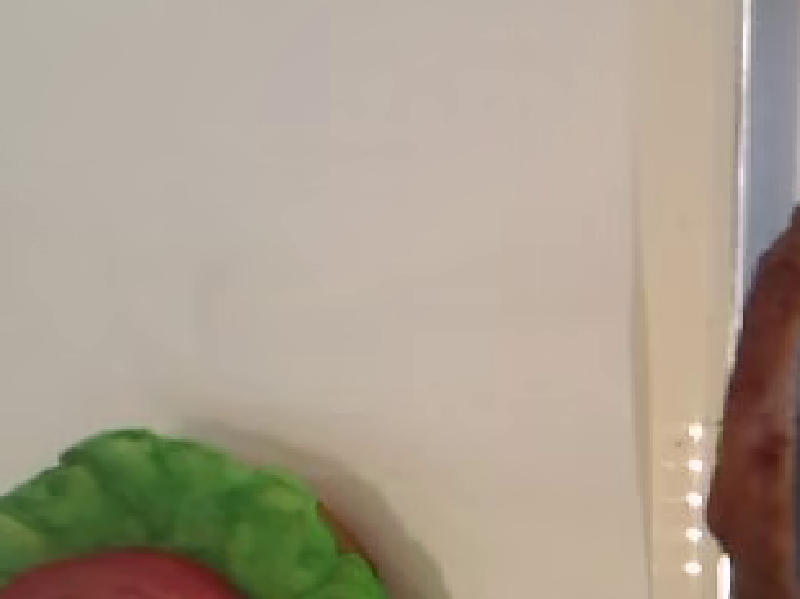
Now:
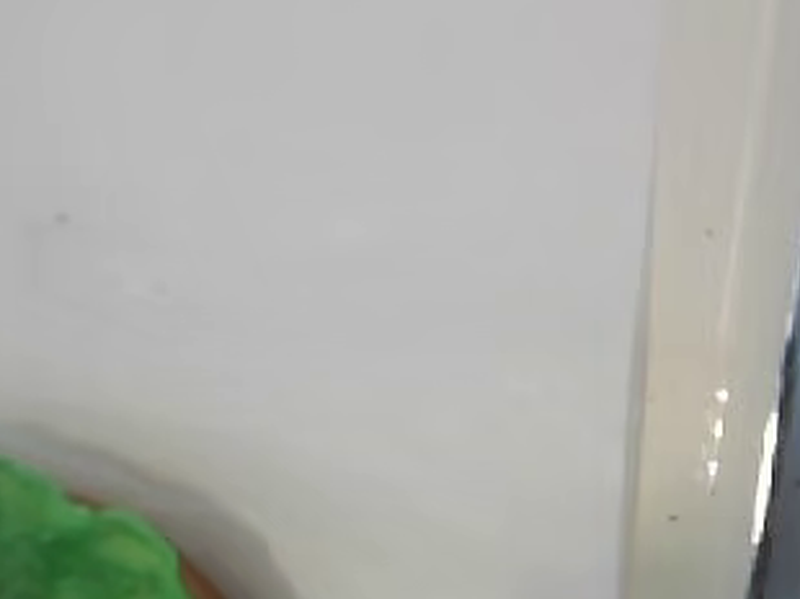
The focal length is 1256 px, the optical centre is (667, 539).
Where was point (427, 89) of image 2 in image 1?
[467, 142]
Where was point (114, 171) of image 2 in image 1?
[254, 231]
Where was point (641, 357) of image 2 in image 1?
[641, 321]
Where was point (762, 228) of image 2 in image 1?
[722, 212]
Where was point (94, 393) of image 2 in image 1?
[252, 394]
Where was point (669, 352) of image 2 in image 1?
[662, 315]
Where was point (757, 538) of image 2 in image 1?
hidden
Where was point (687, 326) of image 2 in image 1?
[674, 294]
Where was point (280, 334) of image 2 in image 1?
[378, 335]
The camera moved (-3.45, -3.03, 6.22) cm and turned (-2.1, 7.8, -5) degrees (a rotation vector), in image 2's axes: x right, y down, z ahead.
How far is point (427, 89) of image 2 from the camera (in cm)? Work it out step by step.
Match in image 1: (467, 142)
Lens distortion: small
With the camera's turn undone = (467, 142) rotated by (2.1, -7.8, 5) degrees = (323, 54)
Shift in x = 323 - 427 = -104 px
Pixels from centre = 323 - 667 = -344 px
Depth = (focal length * move right - pixels from centre * move ahead) / shift = (1256 * (-3.45) - (-344) * 6.22) / (-104) = (-4333.2 - (-2139.68)) / (-104) = -2193.52 / (-104) = 21.1 cm
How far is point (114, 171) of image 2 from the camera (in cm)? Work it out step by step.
Match in image 1: (254, 231)
Lens distortion: small
With the camera's turn undone = (254, 231) rotated by (2.1, -7.8, 5) degrees = (82, 118)
Shift in y = 118 - 171 = -53 px
Pixels from centre = 118 - 539 = -421 px
Depth = (focal length * move down - pixels from centre * move ahead) / shift = (1256 * (-3.03) - (-421) * 6.22) / (-53) = (-3805.68 - (-2618.62)) / (-53) = -1187.06 / (-53) = 22.4 cm
